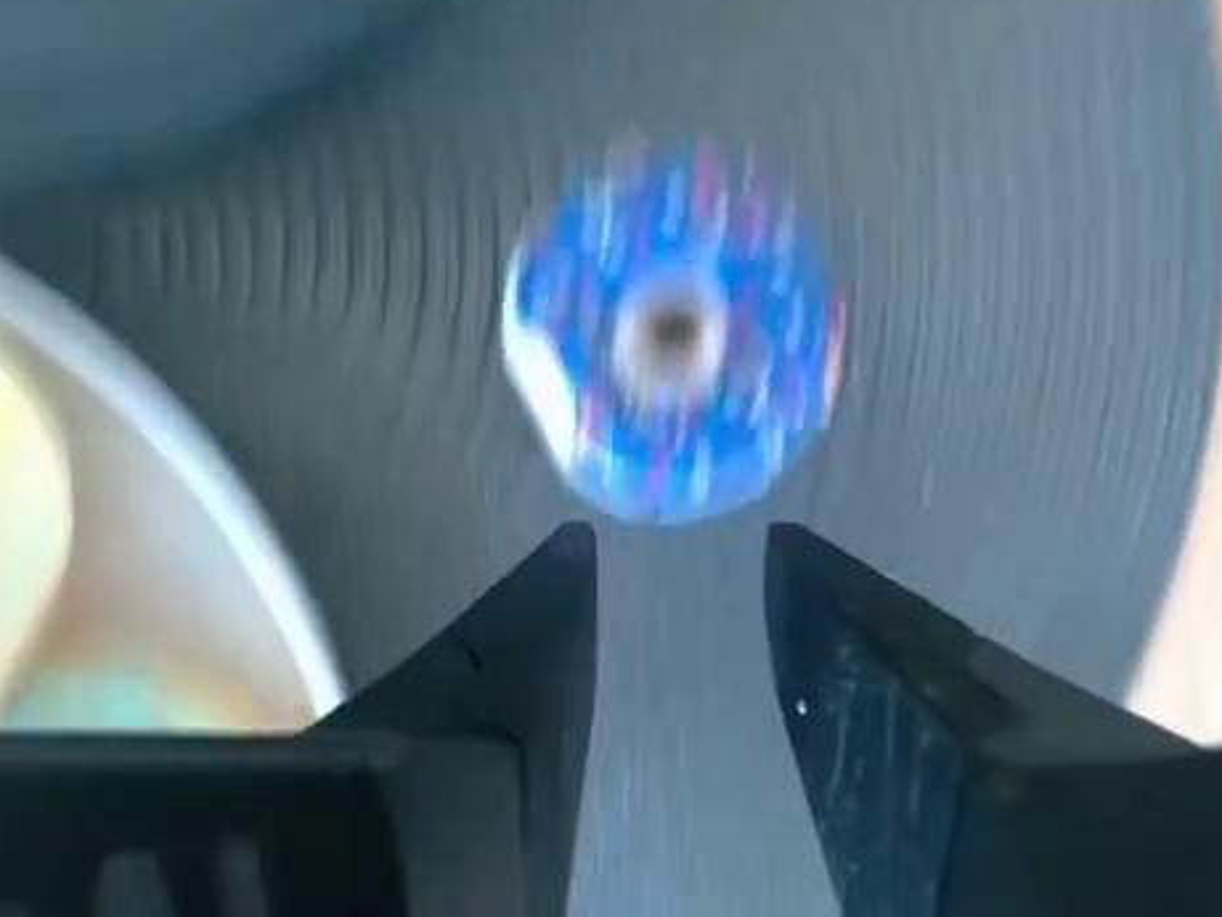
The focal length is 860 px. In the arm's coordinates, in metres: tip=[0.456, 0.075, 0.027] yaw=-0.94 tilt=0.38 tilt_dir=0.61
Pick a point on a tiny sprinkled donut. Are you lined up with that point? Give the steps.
Tiny sprinkled donut: at (671, 303)
Spot straight below the gripper: (653, 557)
Error right in the picture ≈ 0.001 m
Error up in the picture ≈ 0.039 m
Picture right, in the arm's axes = (cos(yaw), sin(yaw)) = (cos(-0.94), sin(-0.94)) = (0.590, -0.808)
Picture up, in the arm's axes = (-sin(yaw), cos(yaw)) = (0.808, 0.590)
Move = error right * picture right + error up * picture up = 0.001 * (0.590, -0.808) + 0.039 * (0.808, 0.590) = (0.032, 0.022) m
Goal = tip + move = (0.456, 0.075) + (0.032, 0.022) = (0.488, 0.097) m
Length of the move = sqrt(0.032^2 + 0.022^2) = 0.039 m
Lined up (within 0.02 m)? 0.039 >= 0.02, so no
